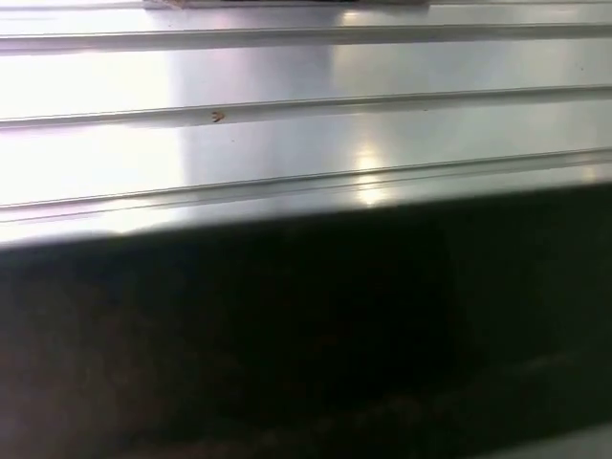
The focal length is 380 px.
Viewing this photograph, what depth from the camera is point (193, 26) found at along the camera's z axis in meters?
0.184

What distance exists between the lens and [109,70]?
175 mm

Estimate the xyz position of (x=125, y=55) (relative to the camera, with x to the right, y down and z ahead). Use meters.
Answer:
(-0.084, -0.084, 0.177)

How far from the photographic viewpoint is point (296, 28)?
0.193m

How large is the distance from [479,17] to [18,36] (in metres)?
0.234

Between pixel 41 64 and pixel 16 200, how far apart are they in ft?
0.206

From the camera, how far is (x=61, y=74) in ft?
0.560

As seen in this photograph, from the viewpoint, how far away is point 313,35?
7.63 inches

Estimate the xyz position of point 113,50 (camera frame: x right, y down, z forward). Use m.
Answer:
(-0.089, -0.086, 0.176)

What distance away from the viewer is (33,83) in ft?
0.551

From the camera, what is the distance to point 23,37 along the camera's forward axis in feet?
0.556

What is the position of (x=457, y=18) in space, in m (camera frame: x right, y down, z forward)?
(0.086, -0.120, 0.209)

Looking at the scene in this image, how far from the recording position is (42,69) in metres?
0.169

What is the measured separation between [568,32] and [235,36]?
7.64 inches

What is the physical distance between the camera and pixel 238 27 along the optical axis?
188 mm
